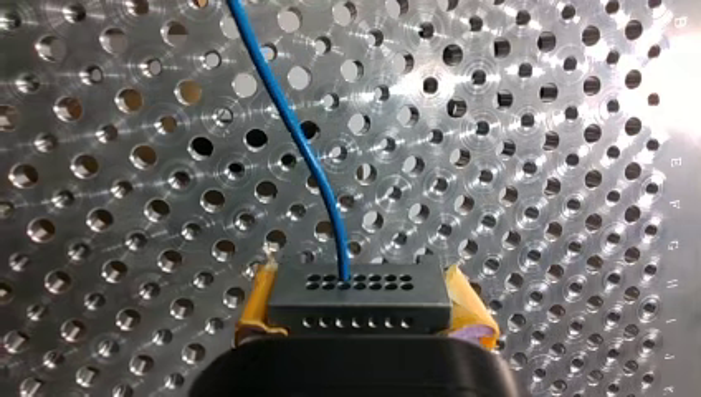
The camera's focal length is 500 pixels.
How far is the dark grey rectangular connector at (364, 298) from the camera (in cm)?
12.1
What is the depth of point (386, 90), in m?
0.20
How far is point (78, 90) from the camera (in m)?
0.17
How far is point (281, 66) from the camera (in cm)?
18.2
